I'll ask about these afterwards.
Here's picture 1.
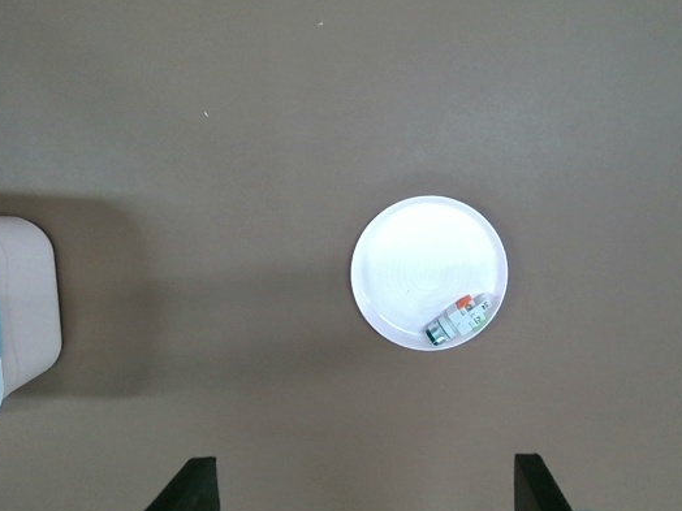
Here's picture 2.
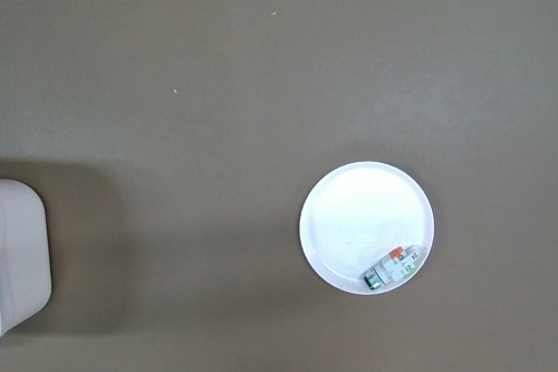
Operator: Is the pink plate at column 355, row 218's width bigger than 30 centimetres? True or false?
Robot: false
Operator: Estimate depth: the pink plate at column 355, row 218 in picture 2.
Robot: approx. 60.6 centimetres
